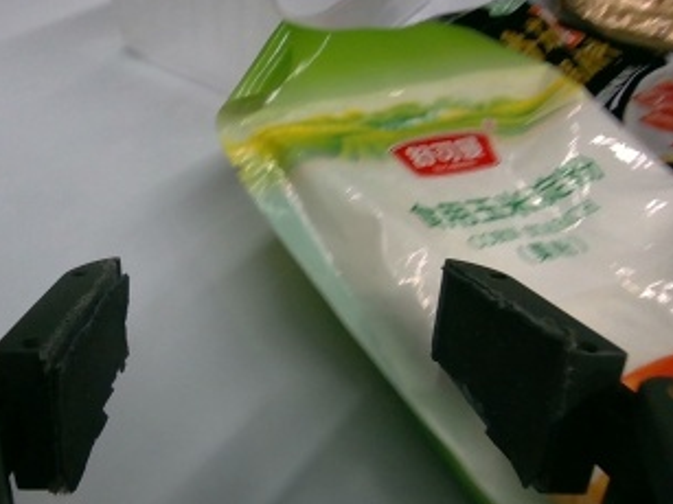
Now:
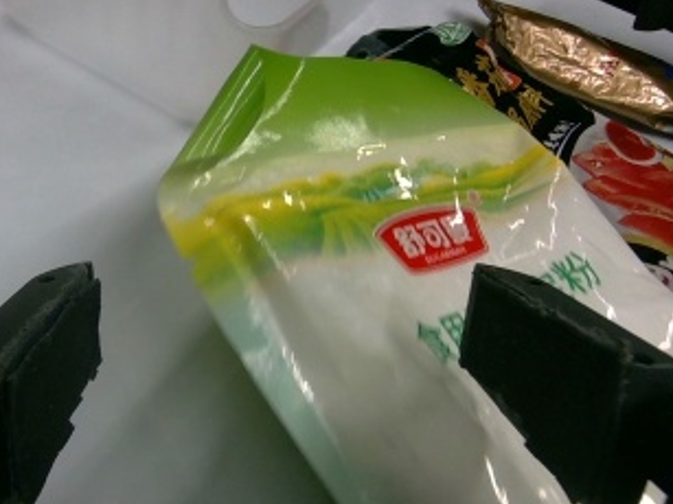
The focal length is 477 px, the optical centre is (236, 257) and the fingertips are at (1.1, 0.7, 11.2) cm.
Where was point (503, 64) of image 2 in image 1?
[565, 24]
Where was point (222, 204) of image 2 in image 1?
[263, 131]
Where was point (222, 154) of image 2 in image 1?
[263, 96]
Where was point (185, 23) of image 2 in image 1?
[248, 23]
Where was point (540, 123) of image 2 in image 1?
[603, 71]
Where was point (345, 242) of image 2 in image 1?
[360, 154]
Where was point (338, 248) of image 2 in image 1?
[353, 157]
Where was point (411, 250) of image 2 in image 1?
[421, 162]
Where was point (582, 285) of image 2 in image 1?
[582, 180]
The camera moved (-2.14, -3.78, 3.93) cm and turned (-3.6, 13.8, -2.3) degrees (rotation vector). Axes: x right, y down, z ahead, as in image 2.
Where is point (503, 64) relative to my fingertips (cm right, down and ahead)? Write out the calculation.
Match in image 1: (565, 24)
Lens distortion: small
Corrected for the turn = (565, 24) rotated by (3.6, -13.8, 2.3) degrees = (432, 28)
Disparity in x = 432 - 503 = -71 px
Pixels from centre = 432 - 236 = 196 px
Depth = (focal length · move right - pixels from centre · move ahead) / disparity = (477 · (-2.14) - 196 · 3.93) / (-71) = (-1020.78 - 770.28) / (-71) = -1791.06 / (-71) = 25.2 cm
Right of the camera = (x - centre x) · depth / focal length = (503 - 236) · 25.2 / 477 = 14.1 cm
Down from the camera = (y - centre y) · depth / focal length = (64 - 257) · 25.2 / 477 = -10.2 cm
From the fingertips = (right, down, depth) - fingertips = (14.1, -10.2, 25.2) - (1.1, 0.7, 11.2) = (13.0, -10.9, 14.0) cm
Between the fingers? no
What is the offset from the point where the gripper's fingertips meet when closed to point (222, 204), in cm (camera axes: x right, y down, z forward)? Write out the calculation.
Match in image 1: (263, 131)
Lens distortion: small
Corrected for the turn = (263, 131) rotated by (3.6, -13.8, 2.3) degrees = (152, 95)
Disparity in y = 95 - 204 = -109 px
Pixels from centre = 95 - 257 = -162 px
Depth = (focal length · move down - pixels from centre · move ahead) / disparity = (477 · (-3.78) - (-162) · 3.93) / (-109) = (-1803.06 - (-636.66)) / (-109) = -1166.4 / (-109) = 10.7 cm
Right of the camera = (x - centre x) · depth / focal length = (222 - 236) · 10.7 / 477 = -0.3 cm
Down from the camera = (y - centre y) · depth / focal length = (204 - 257) · 10.7 / 477 = -1.2 cm
From the fingertips = (right, down, depth) - fingertips = (-0.3, -1.2, 10.7) - (1.1, 0.7, 11.2) = (-1.4, -1.9, -0.5) cm
Between the fingers? no
